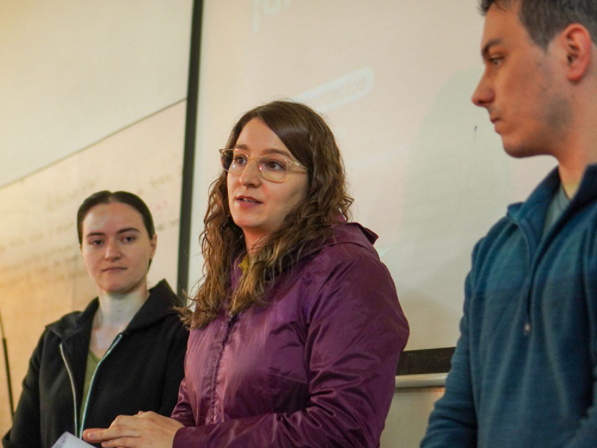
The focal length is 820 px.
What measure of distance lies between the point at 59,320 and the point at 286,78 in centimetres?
108

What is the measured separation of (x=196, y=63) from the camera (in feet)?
10.0

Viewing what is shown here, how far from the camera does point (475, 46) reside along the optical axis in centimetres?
199

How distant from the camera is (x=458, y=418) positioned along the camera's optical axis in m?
1.16

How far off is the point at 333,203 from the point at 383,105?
1.86 feet

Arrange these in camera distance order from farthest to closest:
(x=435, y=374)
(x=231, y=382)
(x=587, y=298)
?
(x=435, y=374)
(x=231, y=382)
(x=587, y=298)

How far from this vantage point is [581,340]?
3.19 ft

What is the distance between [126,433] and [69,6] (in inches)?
115

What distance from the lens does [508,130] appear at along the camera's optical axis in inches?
43.3

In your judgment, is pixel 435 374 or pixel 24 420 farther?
pixel 24 420

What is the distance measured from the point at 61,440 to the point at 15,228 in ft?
8.92

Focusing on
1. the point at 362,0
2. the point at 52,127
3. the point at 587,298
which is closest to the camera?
the point at 587,298

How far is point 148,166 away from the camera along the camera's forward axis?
3241 millimetres

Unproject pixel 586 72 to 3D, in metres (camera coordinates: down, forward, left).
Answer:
(-0.19, 1.05, -0.37)

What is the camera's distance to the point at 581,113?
1.05 m

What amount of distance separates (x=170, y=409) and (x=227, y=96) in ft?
3.88

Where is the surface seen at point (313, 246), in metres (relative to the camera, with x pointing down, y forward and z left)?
(0.05, 1.68, -0.03)

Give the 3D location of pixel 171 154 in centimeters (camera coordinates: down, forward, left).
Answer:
(-26, 312, 48)

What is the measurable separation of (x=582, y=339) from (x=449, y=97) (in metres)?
1.16

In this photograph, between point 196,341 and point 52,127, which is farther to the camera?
point 52,127

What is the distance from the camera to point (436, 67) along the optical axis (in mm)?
2094

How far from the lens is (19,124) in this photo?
13.7ft

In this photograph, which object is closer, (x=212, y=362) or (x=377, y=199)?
(x=212, y=362)
